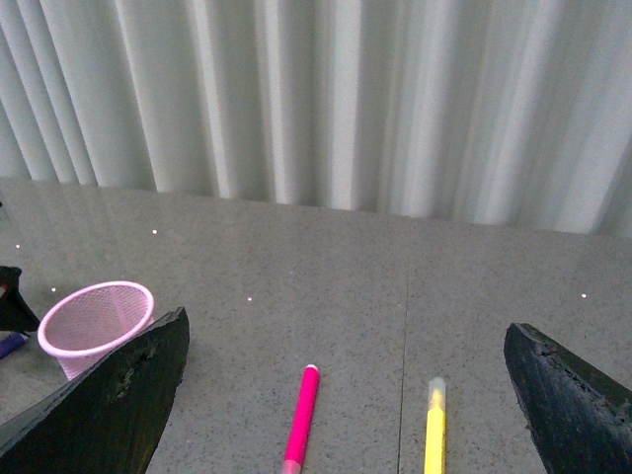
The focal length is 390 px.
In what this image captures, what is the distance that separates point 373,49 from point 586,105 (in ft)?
1.032

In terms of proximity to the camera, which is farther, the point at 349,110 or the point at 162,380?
the point at 349,110

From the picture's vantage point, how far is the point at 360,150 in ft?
2.127

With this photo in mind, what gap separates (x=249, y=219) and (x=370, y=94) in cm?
28.4

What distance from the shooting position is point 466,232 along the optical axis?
0.640 meters

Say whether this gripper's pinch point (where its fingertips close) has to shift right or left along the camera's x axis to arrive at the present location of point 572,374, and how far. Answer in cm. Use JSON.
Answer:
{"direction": "right", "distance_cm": 4.2}

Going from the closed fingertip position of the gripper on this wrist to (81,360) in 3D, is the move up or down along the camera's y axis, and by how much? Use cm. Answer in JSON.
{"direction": "down", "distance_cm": 6.6}

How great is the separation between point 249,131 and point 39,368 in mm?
478

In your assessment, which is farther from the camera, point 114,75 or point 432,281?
point 114,75

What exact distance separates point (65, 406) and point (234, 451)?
0.294 meters

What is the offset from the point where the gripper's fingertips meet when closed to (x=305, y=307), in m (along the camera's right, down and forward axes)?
(-0.021, 0.057, 0.376)

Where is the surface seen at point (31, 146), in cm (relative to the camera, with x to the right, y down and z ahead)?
(-58.6, -19.6, 80.1)

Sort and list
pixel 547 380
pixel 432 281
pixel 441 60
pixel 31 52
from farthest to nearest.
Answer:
pixel 31 52, pixel 441 60, pixel 432 281, pixel 547 380

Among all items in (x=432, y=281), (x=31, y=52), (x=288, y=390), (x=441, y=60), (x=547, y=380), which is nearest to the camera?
(x=547, y=380)

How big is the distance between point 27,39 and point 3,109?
0.173m

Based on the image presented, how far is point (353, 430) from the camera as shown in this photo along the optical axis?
335 millimetres

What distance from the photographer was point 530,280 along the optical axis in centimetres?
51.9

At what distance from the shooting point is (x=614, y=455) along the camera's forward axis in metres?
0.067

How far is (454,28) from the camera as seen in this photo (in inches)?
21.14

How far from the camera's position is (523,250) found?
58.9cm

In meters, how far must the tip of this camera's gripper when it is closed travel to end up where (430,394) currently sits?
0.301

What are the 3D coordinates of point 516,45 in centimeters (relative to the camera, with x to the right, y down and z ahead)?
(27.7, -27.0, 53.7)

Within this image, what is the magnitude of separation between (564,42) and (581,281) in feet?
1.054

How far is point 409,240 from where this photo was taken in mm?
615

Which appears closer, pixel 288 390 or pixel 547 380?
pixel 547 380

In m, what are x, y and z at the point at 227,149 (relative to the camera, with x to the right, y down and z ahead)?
(-0.158, -0.165, 0.701)

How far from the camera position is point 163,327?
0.087 metres
